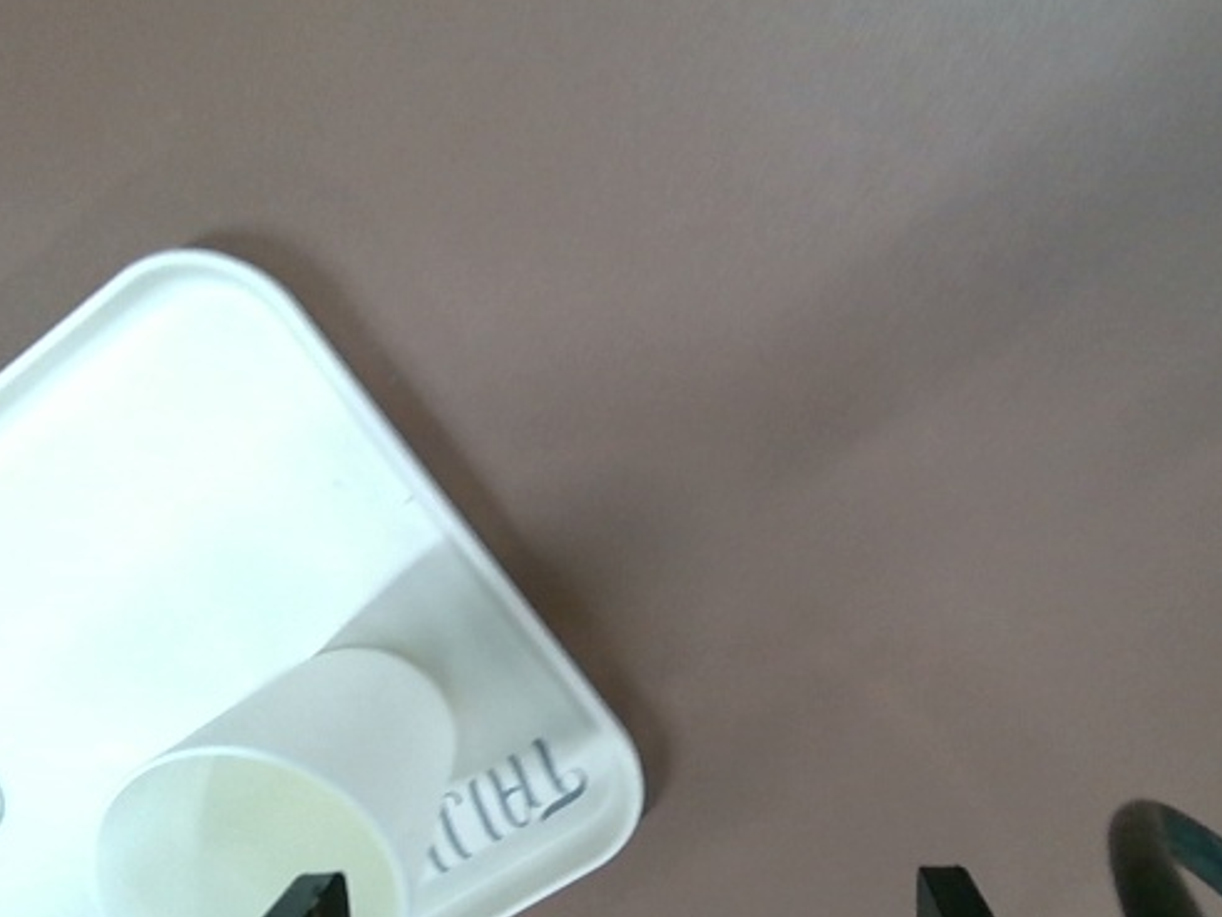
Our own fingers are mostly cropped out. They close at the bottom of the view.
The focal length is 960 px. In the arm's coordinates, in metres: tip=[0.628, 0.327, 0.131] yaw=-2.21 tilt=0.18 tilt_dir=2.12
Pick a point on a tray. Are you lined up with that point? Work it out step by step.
Tray: pixel (120, 505)
Spot straight below the gripper: (684, 610)
Error right in the image ~ -0.166 m
Error up in the image ~ 0.035 m
Image right, in the arm's axes = (cos(yaw), sin(yaw)) = (cos(-2.21), sin(-2.21)) = (-0.597, -0.803)
Image up, in the arm's axes = (-sin(yaw), cos(yaw)) = (0.803, -0.597)
Move = error right * image right + error up * image up = -0.166 * (-0.597, -0.803) + 0.035 * (0.803, -0.597) = (0.127, 0.112) m
Goal = tip + move = (0.628, 0.327) + (0.127, 0.112) = (0.755, 0.439) m
Distance to move = sqrt(0.127**2 + 0.112**2) = 0.169 m
Lined up (within 0.02 m)? 0.169 >= 0.02, so no
